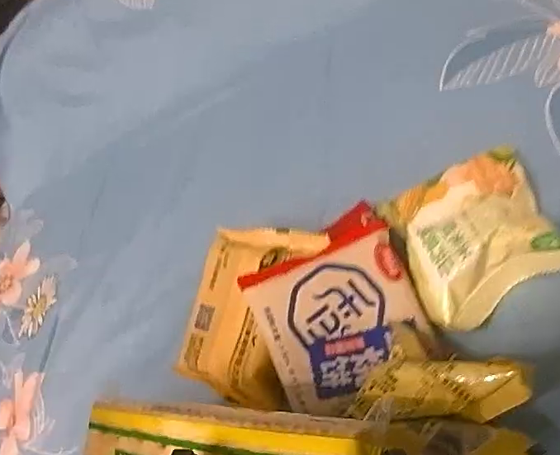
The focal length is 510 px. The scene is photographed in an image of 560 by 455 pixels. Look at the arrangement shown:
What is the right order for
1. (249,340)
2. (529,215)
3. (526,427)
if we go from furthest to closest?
(249,340) → (529,215) → (526,427)

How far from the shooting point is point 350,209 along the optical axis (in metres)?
0.27

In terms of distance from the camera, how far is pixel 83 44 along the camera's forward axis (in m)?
0.56

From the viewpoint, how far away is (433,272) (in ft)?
0.69

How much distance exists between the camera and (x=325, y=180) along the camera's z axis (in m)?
0.32

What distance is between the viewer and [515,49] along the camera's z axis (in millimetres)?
309

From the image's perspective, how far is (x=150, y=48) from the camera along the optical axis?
53.8cm

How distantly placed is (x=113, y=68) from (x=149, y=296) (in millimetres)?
336

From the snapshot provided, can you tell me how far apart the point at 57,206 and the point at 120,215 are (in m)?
0.15

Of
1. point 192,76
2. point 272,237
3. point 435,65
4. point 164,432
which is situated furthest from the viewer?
point 192,76

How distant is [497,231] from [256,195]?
187 mm

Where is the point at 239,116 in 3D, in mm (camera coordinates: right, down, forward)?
(-35, -99, 441)

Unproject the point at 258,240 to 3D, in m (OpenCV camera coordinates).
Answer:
(-0.011, 0.007, 0.261)

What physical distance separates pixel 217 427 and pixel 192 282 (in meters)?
0.21

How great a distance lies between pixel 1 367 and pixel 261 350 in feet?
1.05

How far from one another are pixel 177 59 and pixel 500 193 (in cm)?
41.2

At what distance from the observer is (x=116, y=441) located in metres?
0.14

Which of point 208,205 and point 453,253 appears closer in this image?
point 453,253

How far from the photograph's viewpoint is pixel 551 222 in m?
0.21

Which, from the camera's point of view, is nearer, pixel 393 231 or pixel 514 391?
pixel 514 391

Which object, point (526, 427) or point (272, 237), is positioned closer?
point (526, 427)

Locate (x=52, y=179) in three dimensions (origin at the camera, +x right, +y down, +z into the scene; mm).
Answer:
(-290, -72, 612)

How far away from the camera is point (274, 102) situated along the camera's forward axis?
42.4 centimetres
